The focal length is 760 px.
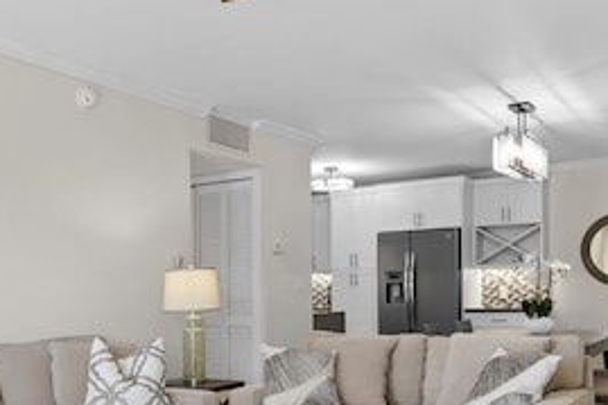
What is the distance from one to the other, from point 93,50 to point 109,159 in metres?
0.70

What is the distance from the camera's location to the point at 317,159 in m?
7.51

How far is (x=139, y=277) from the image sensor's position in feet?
15.7

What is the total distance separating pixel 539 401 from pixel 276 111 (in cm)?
308

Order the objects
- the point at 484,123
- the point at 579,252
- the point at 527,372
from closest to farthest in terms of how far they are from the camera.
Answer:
the point at 527,372, the point at 484,123, the point at 579,252

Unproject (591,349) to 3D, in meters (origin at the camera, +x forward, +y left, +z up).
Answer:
(5.06, -1.86, -0.98)

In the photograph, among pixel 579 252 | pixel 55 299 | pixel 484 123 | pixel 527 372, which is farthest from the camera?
pixel 579 252

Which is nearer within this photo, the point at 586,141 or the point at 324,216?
the point at 586,141

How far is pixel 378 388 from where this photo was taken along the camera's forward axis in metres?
4.13

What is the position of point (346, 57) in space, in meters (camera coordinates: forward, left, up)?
(4.54, -0.23, 0.82)

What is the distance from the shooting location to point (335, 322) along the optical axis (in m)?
8.36

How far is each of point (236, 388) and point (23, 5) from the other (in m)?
2.29

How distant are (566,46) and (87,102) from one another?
8.89 feet

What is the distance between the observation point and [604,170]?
820 centimetres

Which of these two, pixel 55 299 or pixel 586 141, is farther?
pixel 586 141

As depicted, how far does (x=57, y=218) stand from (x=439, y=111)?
2.98m

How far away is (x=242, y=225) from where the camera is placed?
20.3 ft

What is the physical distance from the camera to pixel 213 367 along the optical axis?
6.21 m

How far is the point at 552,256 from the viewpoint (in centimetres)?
833

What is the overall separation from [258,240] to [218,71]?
5.65 feet

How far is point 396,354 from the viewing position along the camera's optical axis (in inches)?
167

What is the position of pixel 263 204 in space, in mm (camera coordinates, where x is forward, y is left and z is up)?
(6101, 339, -31)

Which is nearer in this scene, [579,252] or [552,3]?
[552,3]
